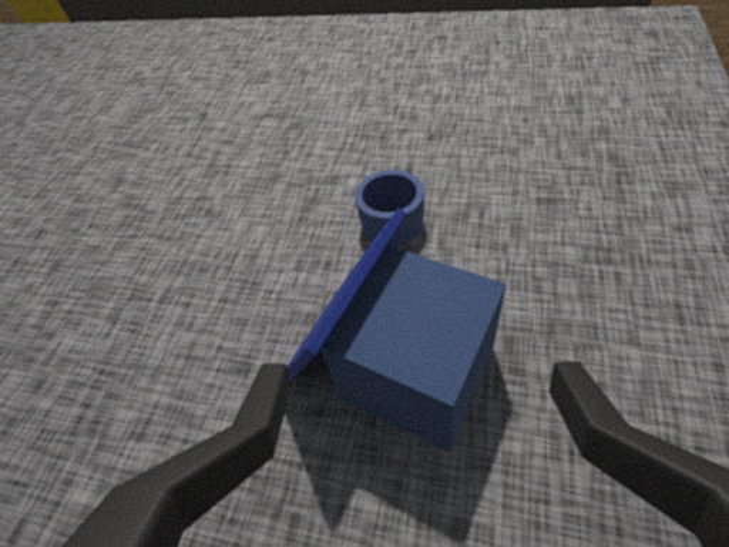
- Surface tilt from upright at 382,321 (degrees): 90
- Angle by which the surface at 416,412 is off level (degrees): 90
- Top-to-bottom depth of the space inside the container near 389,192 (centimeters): 2.2
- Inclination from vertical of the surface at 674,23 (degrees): 90
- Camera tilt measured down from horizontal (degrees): 52
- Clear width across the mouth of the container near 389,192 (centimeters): 2.9
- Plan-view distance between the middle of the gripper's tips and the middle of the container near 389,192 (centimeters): 13.0
